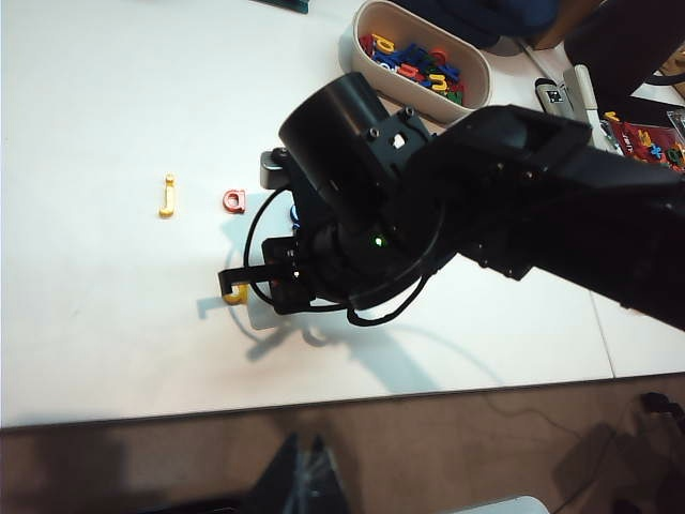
> Which sits further from the lens, the spot at (475, 288) or the spot at (138, 103)?
The spot at (475, 288)
> the depth at the spot at (384, 244)? A rough figure will do.
26 centimeters
> Please compare the spot at (9, 32) and the spot at (60, 380) and say which is nearer to the camera.
The spot at (60, 380)
> what is distance of the spot at (515, 155) to the camera
A rough figure will do.
20 centimeters
> what is distance of the spot at (340, 56) to the camera
A rough figure will do.
61 centimeters
> What's the as-the-crow-flies distance from the spot at (60, 380) to the spot at (384, 244)? A rough figure will do.
28 centimeters
> Work out how far the spot at (515, 155) is from the spot at (475, 288). A rough figure will do.
37 centimeters
> How distant is the spot at (138, 103) from the spot at (9, 32)? A rough figure will do.
13 centimeters
